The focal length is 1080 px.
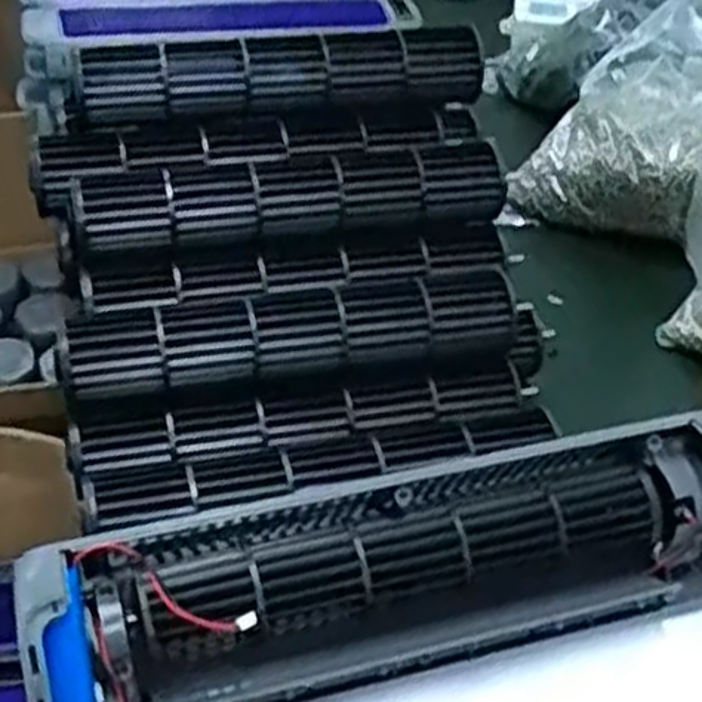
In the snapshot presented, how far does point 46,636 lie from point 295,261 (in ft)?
0.79

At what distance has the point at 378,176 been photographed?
55.0cm

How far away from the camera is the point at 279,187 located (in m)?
0.54

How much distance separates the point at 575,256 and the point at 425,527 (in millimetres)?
303

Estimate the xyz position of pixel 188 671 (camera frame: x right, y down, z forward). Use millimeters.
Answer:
(-63, 125, 418)

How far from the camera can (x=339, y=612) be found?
435 mm

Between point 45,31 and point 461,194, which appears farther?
point 45,31

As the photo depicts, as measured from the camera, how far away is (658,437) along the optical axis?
18.37 inches

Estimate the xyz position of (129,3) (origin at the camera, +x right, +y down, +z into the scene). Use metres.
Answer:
(-0.152, -0.238, 0.732)

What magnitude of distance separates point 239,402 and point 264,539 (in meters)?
0.10

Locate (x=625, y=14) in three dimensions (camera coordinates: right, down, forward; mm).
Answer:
(200, -246, 793)

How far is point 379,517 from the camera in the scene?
439 mm

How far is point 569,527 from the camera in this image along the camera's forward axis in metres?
0.46

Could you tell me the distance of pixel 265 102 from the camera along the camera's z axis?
0.58 meters

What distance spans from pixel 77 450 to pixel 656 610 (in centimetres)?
26.8

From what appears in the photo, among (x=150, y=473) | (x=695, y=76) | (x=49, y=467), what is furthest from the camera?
(x=49, y=467)

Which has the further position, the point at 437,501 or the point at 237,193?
the point at 237,193

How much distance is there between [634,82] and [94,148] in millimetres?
351

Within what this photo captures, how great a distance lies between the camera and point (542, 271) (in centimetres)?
69.4

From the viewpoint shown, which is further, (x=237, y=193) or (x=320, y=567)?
(x=237, y=193)

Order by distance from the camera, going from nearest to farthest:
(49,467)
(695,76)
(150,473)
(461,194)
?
(150,473), (461,194), (695,76), (49,467)

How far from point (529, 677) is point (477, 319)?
0.18 metres

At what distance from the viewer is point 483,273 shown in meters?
0.56
